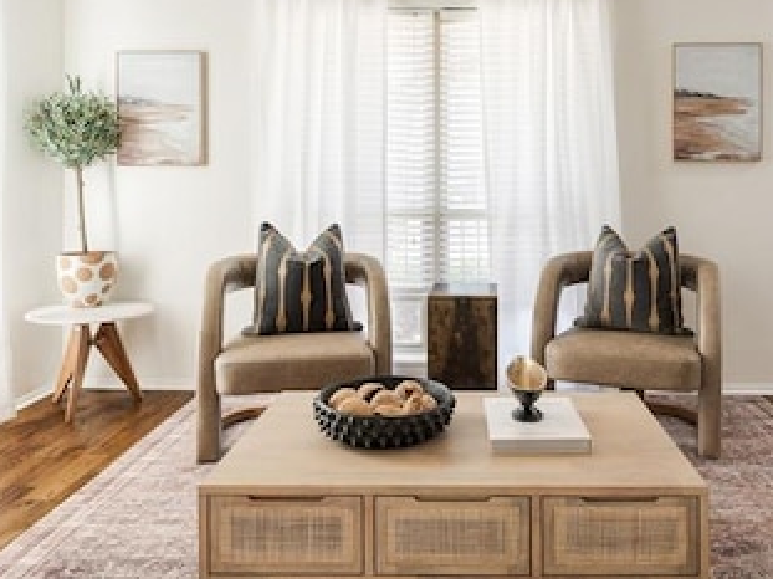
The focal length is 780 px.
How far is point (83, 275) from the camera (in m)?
3.922
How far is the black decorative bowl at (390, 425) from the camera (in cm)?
209.5
